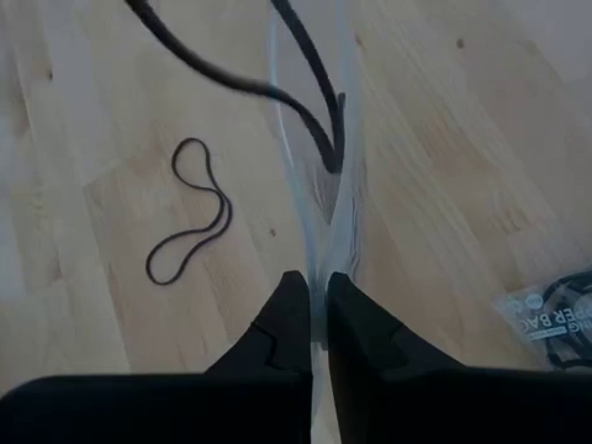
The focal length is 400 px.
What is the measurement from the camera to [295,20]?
1.009 feet

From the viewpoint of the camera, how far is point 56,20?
1.279ft

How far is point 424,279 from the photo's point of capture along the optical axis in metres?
0.248

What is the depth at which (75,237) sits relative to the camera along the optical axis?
33.2 centimetres

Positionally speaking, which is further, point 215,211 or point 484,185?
point 215,211

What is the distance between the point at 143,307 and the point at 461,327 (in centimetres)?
22.2

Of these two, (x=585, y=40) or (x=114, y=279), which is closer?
(x=585, y=40)

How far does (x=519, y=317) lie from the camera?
0.210 metres

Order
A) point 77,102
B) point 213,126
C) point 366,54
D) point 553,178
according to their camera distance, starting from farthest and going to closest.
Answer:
point 77,102, point 213,126, point 366,54, point 553,178

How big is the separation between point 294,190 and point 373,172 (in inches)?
2.17

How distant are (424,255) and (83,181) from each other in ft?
0.942

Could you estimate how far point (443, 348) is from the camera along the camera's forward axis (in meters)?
0.238

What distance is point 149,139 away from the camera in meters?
0.328

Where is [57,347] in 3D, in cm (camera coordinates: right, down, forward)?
(-19.8, 10.4, 31.7)

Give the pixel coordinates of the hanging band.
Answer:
(316, 57)

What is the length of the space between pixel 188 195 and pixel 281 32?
5.72 inches

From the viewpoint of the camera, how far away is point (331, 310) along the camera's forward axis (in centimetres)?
8.2

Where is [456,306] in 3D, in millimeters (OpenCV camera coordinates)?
(94, 49, 240)
